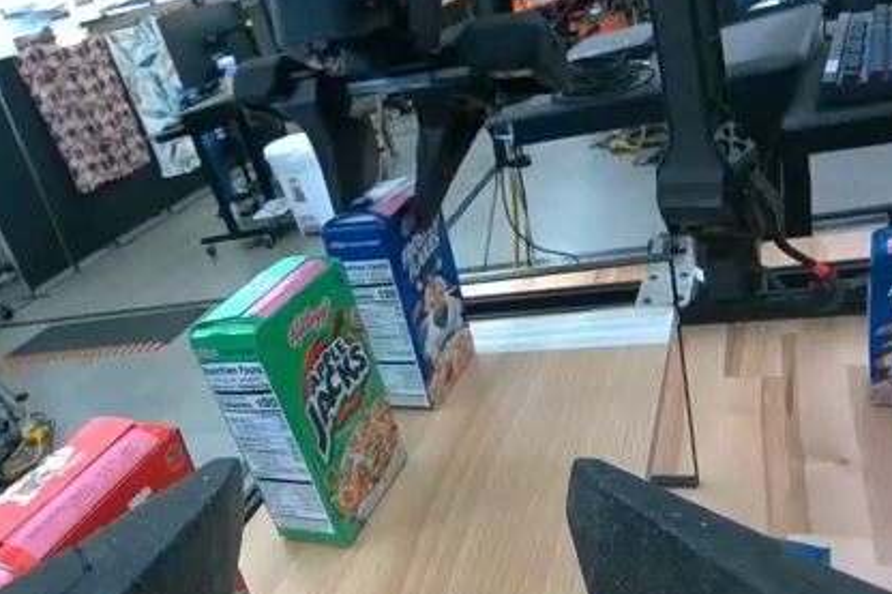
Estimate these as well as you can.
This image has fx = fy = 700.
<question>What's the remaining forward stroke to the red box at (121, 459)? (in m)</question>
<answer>0.096 meters</answer>
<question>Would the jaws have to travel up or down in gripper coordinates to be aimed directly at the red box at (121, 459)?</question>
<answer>Down</answer>
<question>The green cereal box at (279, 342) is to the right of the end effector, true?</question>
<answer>No</answer>
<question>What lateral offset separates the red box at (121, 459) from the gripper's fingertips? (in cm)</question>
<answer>8.0 centimeters to the left</answer>
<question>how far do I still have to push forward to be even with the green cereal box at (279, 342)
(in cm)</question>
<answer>18.4 centimeters</answer>
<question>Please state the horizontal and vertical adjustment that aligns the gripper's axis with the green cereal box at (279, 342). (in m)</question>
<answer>0.038 meters to the left / 0.035 meters down</answer>
